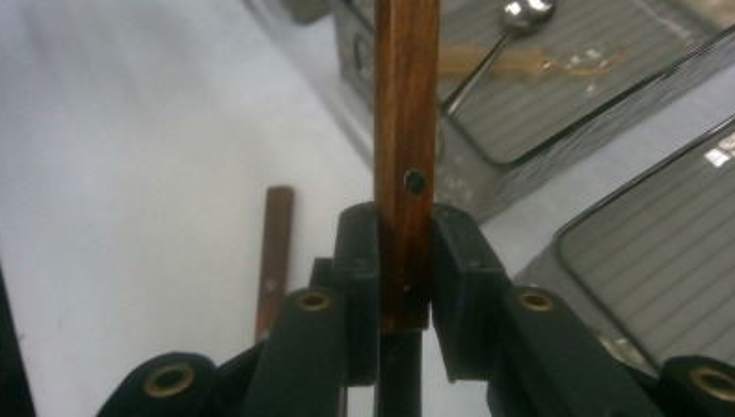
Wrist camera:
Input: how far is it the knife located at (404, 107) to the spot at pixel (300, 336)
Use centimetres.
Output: approximately 5.0 cm
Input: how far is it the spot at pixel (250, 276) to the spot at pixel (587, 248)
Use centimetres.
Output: approximately 19.4 cm
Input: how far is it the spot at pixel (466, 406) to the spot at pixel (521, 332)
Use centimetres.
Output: approximately 16.6 cm
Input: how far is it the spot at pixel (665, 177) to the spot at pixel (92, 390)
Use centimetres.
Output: approximately 34.8 cm
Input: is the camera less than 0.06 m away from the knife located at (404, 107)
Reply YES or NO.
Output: NO
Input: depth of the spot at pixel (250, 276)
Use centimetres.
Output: approximately 23.2 cm
